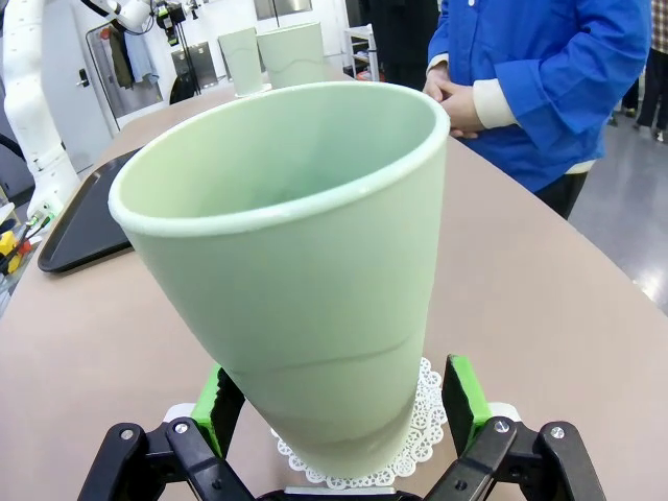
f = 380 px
which of the surface at column 328, row 278 and the doily seen at column 423, row 412 does the camera see from farther away Answer: doily seen at column 423, row 412
please estimate depth for the cup seen at column 304, row 271
Use cm. Round it. Answer: 6
How far back is the surface at column 174, row 75 relative to the surface at column 510, row 143, as seen by the camera? Use cm. Round it. Answer: 295
Find the distance between the surface at column 493, row 432 and the camera. Use cm. Round it. Answer: 9
Can you see whether the surface at column 398, row 268 or the surface at column 168, row 331 is farther from the camera? Answer: surface at column 168, row 331
Report the point-to-point distance between the cup seen at column 304, row 271 and the doily seen at column 423, row 412. Use cm. Round it. Answer: 16
What's the camera depth reading for the surface at column 65, row 66? Use cm. Round it. Answer: 287
